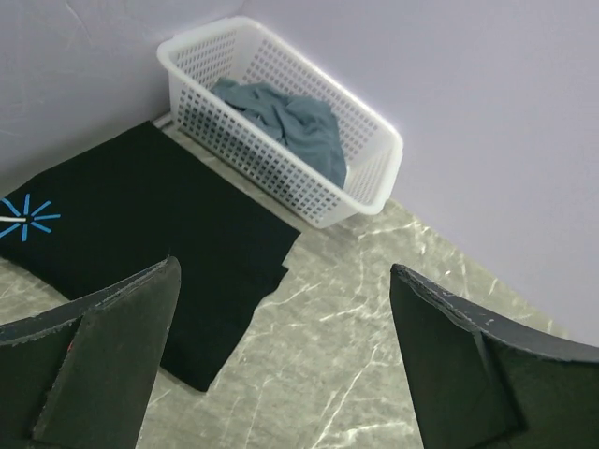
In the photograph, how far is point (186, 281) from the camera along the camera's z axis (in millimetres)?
368

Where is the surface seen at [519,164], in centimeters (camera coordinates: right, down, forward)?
(36.5, -10.4, 59.8)

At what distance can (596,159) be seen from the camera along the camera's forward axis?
555 millimetres

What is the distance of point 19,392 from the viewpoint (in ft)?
0.21

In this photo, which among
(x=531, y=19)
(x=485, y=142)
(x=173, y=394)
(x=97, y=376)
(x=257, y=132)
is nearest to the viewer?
(x=97, y=376)

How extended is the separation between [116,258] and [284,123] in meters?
0.32

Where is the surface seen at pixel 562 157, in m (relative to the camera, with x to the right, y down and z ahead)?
(0.417, -0.109, 0.570)

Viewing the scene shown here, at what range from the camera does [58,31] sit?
0.31 m

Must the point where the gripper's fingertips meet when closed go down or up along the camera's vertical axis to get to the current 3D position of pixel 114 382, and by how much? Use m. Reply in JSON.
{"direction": "down", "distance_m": 0.024}

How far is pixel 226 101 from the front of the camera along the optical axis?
578 mm

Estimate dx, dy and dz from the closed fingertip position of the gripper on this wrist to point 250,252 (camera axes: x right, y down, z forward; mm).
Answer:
(-50, 12, 283)

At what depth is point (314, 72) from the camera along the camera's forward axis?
621 millimetres

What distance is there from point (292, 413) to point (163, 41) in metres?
0.46

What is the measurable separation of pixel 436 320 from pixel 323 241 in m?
0.45

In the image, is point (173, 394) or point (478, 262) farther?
point (478, 262)

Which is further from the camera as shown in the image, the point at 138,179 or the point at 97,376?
the point at 138,179

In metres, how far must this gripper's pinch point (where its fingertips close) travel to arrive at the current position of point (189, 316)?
0.23

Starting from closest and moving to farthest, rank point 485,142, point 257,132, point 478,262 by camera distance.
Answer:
point 257,132, point 485,142, point 478,262

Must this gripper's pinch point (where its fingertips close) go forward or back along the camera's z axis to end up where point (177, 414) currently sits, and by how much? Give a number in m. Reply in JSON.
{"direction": "forward", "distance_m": 0.173}

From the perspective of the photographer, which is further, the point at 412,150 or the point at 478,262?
the point at 478,262

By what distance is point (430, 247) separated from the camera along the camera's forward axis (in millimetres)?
679

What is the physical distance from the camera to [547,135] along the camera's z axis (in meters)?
0.56

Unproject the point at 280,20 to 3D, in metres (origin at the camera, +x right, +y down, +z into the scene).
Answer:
(-0.030, -0.345, 0.606)

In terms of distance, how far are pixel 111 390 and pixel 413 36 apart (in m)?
0.60

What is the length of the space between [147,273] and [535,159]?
647mm

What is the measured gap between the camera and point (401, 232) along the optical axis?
2.154ft

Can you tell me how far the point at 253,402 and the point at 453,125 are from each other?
20.29 inches
